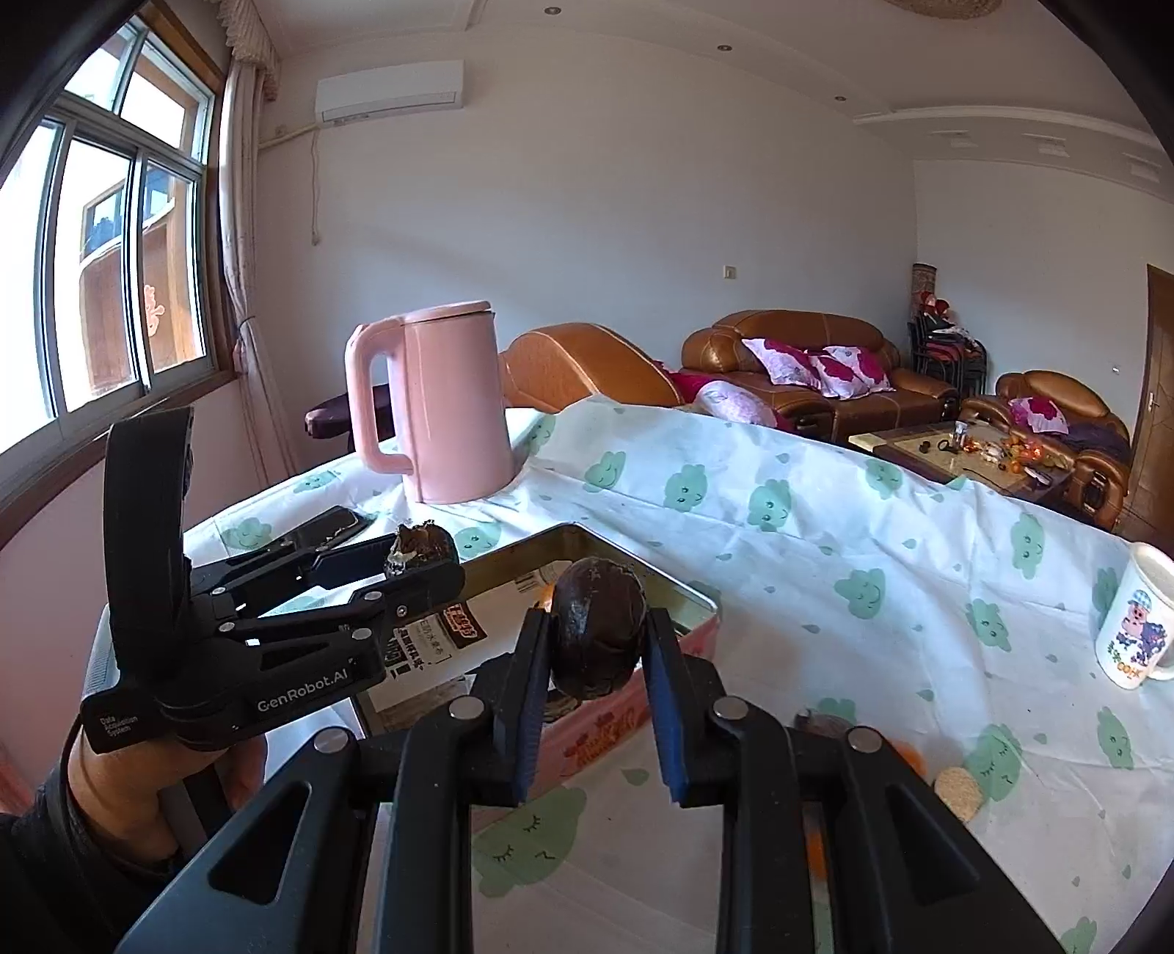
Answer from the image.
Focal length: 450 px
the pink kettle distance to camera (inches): 16.6
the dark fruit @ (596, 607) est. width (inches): 0.9
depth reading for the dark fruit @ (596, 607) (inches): 4.4
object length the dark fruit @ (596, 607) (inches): 1.5
